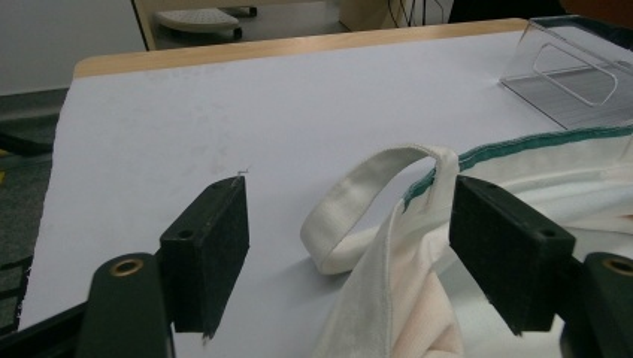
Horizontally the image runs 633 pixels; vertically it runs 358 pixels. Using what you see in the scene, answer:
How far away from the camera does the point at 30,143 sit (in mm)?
1028

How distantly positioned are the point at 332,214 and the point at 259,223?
7.4cm

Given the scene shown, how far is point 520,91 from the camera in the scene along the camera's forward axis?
384 mm

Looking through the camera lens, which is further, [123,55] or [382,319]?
[123,55]

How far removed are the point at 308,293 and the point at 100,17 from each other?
4.339 feet

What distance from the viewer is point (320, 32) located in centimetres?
185.1

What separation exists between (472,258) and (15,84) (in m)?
1.57

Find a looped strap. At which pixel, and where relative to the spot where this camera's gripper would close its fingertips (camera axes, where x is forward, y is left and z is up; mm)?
(366, 202), offset (68, -18, -5)

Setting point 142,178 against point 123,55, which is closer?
point 142,178

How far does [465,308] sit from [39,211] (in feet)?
3.76

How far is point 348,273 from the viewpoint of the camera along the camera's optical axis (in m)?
0.21

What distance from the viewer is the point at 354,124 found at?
1.063 feet

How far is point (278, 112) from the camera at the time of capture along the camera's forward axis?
0.33 metres

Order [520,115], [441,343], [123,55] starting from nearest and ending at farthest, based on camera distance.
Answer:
[441,343] → [520,115] → [123,55]

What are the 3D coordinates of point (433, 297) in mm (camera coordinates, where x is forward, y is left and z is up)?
(153, -55, -56)

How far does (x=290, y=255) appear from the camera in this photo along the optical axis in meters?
0.22

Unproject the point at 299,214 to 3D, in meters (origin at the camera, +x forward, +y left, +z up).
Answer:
(0.242, 0.013, -0.026)

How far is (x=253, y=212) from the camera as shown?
9.42 inches
